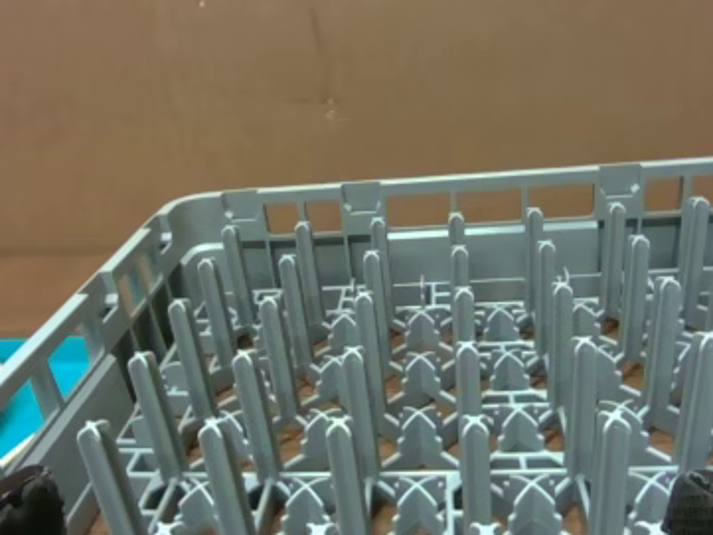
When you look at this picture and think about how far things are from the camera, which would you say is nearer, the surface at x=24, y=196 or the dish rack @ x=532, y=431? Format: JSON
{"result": "dish rack @ x=532, y=431"}
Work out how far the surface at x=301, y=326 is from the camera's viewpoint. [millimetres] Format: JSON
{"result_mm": 430}
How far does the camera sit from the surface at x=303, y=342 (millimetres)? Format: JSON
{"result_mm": 429}
